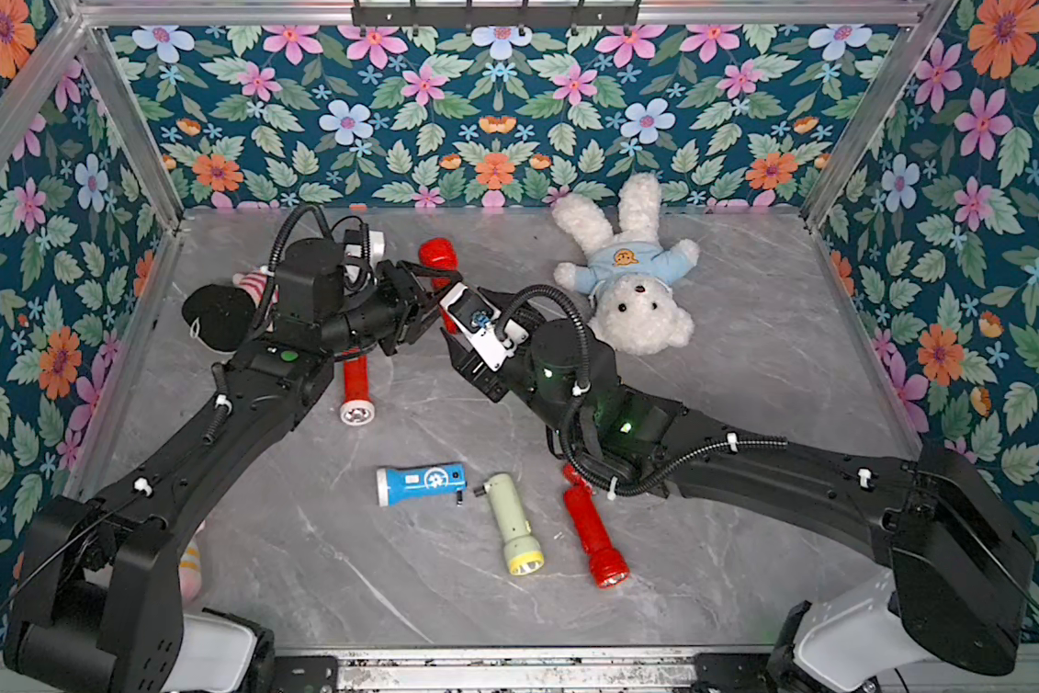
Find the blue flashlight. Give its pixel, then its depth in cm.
(390, 483), 85.8 cm
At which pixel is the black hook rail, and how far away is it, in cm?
(581, 17), 93.4 cm
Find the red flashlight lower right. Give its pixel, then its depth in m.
(609, 566), 0.818 m
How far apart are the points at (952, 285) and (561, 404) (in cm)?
69.7
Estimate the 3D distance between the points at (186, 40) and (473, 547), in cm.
82.3
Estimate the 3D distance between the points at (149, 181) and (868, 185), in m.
1.227
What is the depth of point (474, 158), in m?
1.176
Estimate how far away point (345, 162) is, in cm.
117.8
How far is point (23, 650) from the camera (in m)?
0.432
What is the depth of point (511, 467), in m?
0.921
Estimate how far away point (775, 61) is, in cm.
102.7
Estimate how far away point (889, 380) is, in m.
1.066
